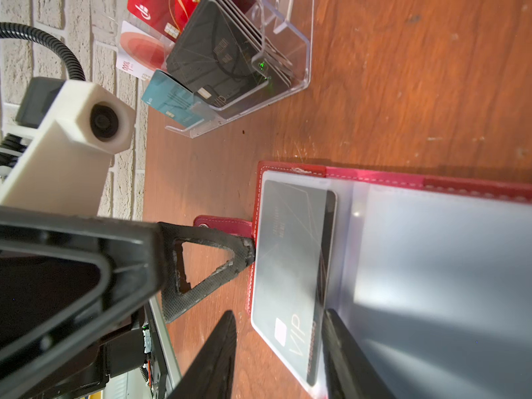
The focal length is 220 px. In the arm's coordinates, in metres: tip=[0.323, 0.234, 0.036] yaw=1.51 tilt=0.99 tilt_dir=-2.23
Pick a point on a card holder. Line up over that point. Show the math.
Card holder: at (369, 173)
Going straight down, the gripper lands at: (308, 308)
Gap right in the image ≈ 0.025 m
Gap up in the image ≈ 0.059 m
Image right, in the arm's axes = (cos(yaw), sin(yaw)) = (cos(1.51), sin(1.51)) = (0.061, 0.998)
Image up, in the arm's axes = (-sin(yaw), cos(yaw)) = (-0.998, 0.061)
Move = gap right × image right + gap up × image up = 0.025 × (0.061, 0.998) + 0.059 × (-0.998, 0.061) = (-0.057, 0.029) m
Goal = tip + move = (0.323, 0.234) + (-0.057, 0.029) = (0.266, 0.263) m
Length of the move = √((-0.057)² + 0.029²) = 0.064 m
Already lined up (within 0.02 m)? 0.064 ≥ 0.02, so no
